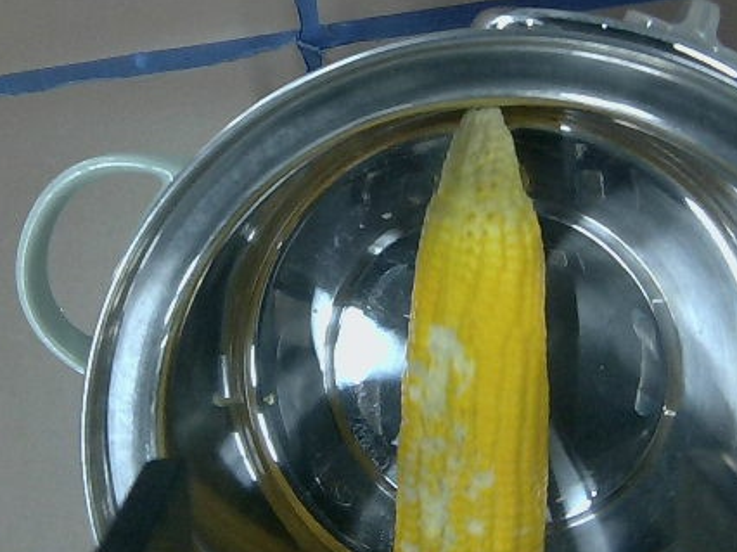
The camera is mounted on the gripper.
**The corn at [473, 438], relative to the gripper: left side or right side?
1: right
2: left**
1

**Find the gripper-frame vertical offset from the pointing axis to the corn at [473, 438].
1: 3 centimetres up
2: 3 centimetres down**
2

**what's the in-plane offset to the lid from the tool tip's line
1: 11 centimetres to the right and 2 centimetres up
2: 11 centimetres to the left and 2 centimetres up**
1

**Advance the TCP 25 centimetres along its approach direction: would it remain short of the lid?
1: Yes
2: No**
2

